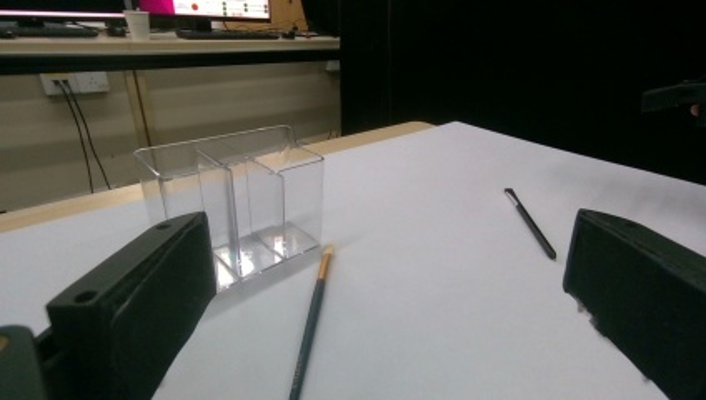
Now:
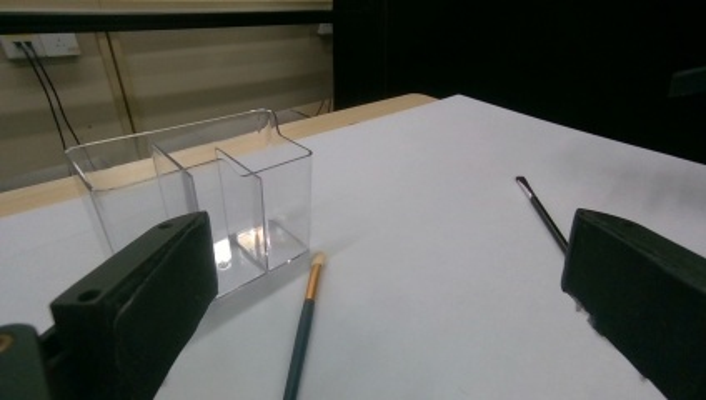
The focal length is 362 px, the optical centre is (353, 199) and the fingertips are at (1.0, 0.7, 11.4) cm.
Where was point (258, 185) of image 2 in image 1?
[281, 183]
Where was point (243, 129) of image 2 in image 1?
[267, 141]
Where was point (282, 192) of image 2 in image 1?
[299, 191]
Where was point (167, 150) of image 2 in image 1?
[208, 153]
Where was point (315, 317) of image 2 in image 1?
[326, 295]
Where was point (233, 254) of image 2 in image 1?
[255, 245]
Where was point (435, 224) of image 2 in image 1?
[431, 226]
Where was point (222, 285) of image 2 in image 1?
[235, 276]
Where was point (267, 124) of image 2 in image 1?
[286, 138]
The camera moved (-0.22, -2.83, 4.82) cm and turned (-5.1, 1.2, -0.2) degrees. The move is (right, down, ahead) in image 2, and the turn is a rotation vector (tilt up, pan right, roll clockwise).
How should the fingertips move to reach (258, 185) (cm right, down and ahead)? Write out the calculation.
In image 1: (281, 183)
Lens distortion: small
Without the rotation = (281, 183) rotated by (5.1, -1.2, 0.2) degrees = (273, 150)
Disparity in y = 150 - 185 = -35 px
Pixels from centre = 150 - 199 = -49 px
Depth = (focal length · move down - pixels from centre · move ahead) / disparity = (362 · (-2.83) - (-49) · 4.82) / (-35) = (-1024.46 - (-236.18)) / (-35) = -788.28 / (-35) = 22.5 cm
Right of the camera = (x - centre x) · depth / focal length = (258 - 353) · 22.5 / 362 = -5.9 cm
Down from the camera = (y - centre y) · depth / focal length = (185 - 199) · 22.5 / 362 = -0.9 cm
Offset = (right, down, depth) - fingertips = (-5.9, -0.9, 22.5) - (1.0, 0.7, 11.4) = (-6.9, -1.6, 11.1) cm
Would closing now pinch that exact spot? no
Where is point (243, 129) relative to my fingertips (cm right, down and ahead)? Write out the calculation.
In image 1: (267, 141)
Lens distortion: small
Without the rotation = (267, 141) rotated by (5.1, -1.2, 0.2) degrees = (258, 107)
Disparity in y = 107 - 129 = -22 px
Pixels from centre = 107 - 199 = -92 px
Depth = (focal length · move down - pixels from centre · move ahead) / disparity = (362 · (-2.83) - (-92) · 4.82) / (-22) = (-1024.46 - (-443.44)) / (-22) = -581.02 / (-22) = 26.4 cm
Right of the camera = (x - centre x) · depth / focal length = (243 - 353) · 26.4 / 362 = -8.0 cm
Down from the camera = (y - centre y) · depth / focal length = (129 - 199) · 26.4 / 362 = -5.1 cm
Offset = (right, down, depth) - fingertips = (-8.0, -5.1, 26.4) - (1.0, 0.7, 11.4) = (-9.0, -5.8, 15.0) cm
Would closing now pinch that exact spot? no
